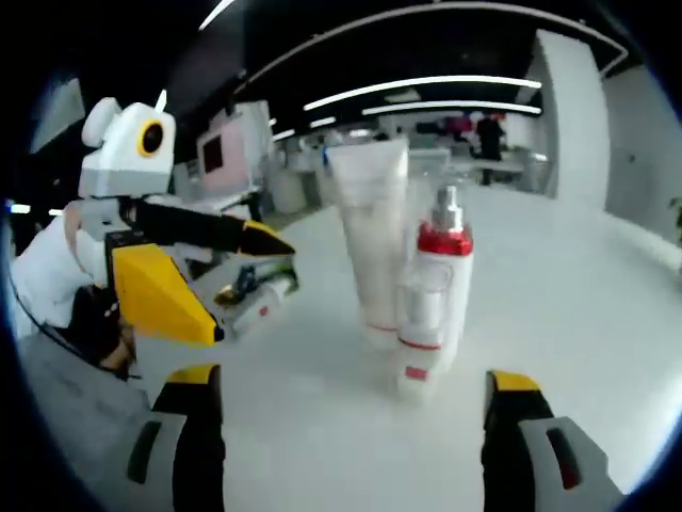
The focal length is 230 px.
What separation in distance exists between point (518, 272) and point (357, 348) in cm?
27.3

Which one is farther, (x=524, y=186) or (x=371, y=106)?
(x=371, y=106)

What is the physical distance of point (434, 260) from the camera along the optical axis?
13.5cm

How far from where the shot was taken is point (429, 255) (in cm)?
13.6

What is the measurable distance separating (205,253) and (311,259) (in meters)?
0.266

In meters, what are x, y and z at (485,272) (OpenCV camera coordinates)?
(0.200, 0.009, 0.307)

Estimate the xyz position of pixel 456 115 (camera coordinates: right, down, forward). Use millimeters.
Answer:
(1931, -2868, 3277)

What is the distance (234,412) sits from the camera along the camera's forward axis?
0.529ft

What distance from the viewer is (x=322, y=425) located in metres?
0.153

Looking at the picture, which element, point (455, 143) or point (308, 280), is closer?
point (308, 280)

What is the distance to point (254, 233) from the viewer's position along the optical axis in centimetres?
17.4

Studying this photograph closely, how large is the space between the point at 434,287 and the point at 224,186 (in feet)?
2.410

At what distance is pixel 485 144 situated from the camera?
259.2 cm

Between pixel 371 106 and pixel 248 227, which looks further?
pixel 371 106

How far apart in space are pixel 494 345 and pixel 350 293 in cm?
19.8

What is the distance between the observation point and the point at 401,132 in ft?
11.797

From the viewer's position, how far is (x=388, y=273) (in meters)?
0.171

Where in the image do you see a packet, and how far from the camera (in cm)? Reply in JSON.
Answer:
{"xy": [260, 304], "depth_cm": 27.8}

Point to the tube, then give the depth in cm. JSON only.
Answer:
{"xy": [373, 251], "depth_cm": 16.6}
